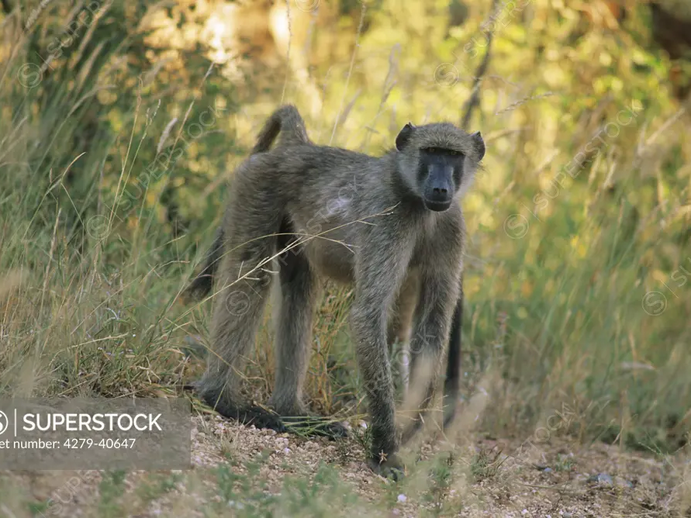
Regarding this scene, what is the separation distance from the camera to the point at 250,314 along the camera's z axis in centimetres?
927

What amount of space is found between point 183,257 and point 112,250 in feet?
2.40

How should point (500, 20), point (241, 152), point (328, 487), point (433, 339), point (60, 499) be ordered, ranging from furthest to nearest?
point (500, 20)
point (241, 152)
point (433, 339)
point (328, 487)
point (60, 499)

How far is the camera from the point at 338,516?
618 cm

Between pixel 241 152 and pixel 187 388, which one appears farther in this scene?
pixel 241 152

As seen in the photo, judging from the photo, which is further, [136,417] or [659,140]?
[659,140]

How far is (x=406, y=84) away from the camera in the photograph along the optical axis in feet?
60.6

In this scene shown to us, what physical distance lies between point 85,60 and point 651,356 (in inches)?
179

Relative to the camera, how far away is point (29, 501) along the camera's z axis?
19.3 feet

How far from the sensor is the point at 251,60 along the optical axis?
13.4m

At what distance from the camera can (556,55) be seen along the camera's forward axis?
17.0 m

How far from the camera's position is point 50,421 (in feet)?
23.1

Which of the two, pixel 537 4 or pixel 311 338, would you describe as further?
pixel 537 4

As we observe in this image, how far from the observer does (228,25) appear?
20.5 meters

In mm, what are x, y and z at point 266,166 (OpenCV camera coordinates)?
(-426, -499, 9607)

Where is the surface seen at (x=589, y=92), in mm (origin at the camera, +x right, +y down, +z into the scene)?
(2334, -1589, 17006)

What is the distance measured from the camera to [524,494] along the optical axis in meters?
8.66

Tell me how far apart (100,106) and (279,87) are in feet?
9.42

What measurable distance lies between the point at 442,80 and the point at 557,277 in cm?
166

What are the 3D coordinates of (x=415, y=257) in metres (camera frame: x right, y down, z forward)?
(0.35, -0.01, 9.04)

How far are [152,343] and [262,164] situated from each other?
1.68 meters

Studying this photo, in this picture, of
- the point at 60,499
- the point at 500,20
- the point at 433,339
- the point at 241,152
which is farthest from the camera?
the point at 500,20

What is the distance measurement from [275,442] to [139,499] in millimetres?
2375
